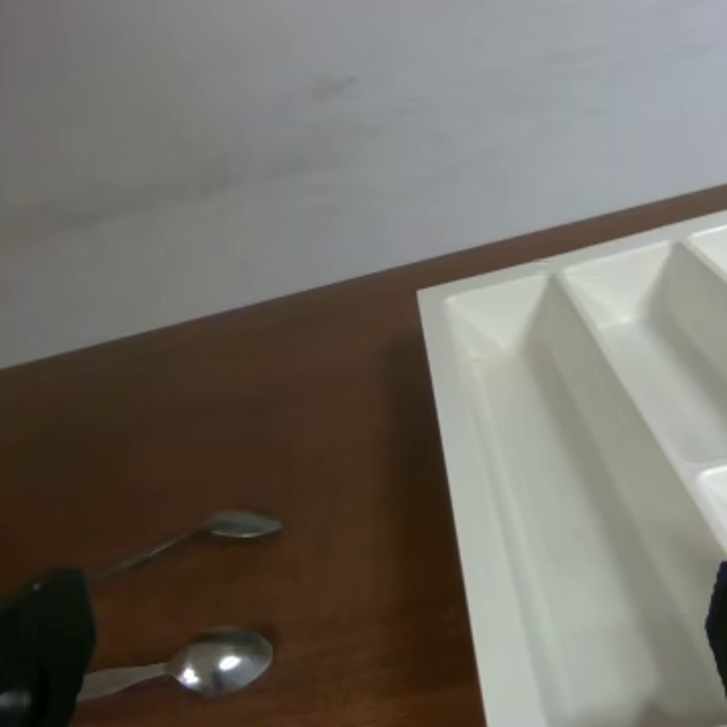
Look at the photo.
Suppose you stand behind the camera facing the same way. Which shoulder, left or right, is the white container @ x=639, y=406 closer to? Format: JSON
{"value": "right"}
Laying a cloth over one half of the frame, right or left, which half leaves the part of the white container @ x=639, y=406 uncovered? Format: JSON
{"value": "left"}
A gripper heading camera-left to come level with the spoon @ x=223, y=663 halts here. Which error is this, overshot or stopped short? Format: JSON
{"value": "stopped short"}
